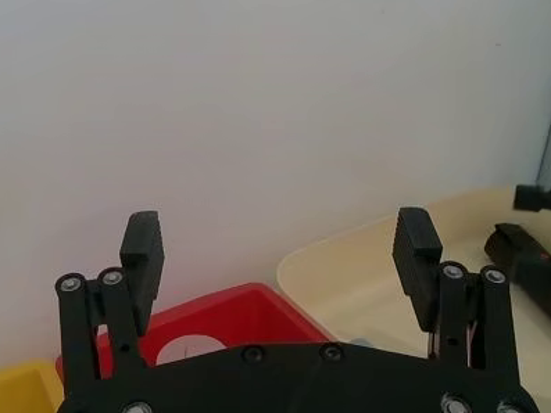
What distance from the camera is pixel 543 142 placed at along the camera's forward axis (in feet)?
2.752

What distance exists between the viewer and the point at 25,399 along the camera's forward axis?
1.293 feet

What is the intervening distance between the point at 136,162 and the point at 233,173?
10.4cm

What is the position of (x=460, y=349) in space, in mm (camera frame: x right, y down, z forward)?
(46, 36, 138)

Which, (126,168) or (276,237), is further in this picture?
(276,237)

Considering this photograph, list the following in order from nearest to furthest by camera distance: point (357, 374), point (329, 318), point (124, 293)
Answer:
point (357, 374)
point (124, 293)
point (329, 318)

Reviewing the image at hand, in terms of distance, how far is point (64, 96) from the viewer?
0.388 meters

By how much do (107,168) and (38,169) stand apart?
0.055 meters

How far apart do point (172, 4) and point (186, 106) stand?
8.3cm

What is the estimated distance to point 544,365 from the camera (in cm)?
56.3

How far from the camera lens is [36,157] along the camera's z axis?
0.389 meters

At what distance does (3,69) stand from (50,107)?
1.61 inches

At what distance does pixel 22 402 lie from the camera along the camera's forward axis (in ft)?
1.290

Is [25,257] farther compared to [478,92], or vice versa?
[478,92]

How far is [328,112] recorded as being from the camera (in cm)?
55.9

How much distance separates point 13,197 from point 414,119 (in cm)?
44.4

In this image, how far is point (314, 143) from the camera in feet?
1.859

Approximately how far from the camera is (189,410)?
0.109m

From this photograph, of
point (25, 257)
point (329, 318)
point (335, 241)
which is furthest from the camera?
point (335, 241)

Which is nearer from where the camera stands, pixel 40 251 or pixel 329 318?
pixel 40 251

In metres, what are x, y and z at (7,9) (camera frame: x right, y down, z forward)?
(-0.175, -0.129, 0.344)

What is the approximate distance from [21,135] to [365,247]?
16.28 inches

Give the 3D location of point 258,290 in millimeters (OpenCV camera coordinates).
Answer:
(-16, 77, 509)
